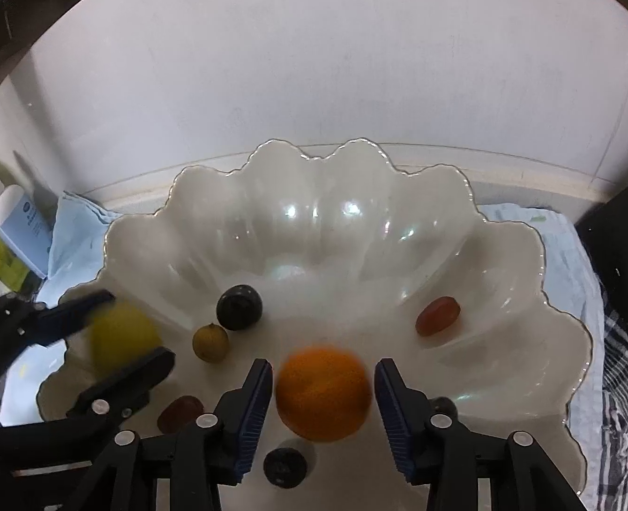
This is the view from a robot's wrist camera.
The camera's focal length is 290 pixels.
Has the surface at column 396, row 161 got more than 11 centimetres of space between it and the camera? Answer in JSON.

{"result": true}

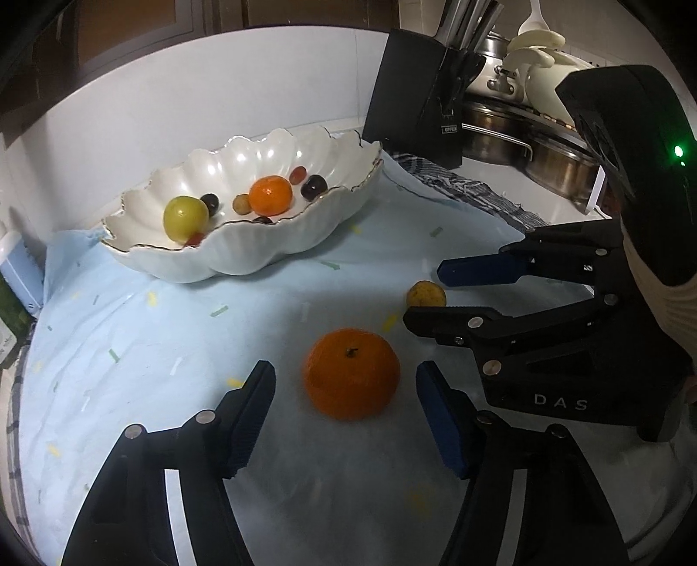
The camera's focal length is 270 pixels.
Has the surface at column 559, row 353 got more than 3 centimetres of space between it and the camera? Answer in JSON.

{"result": true}

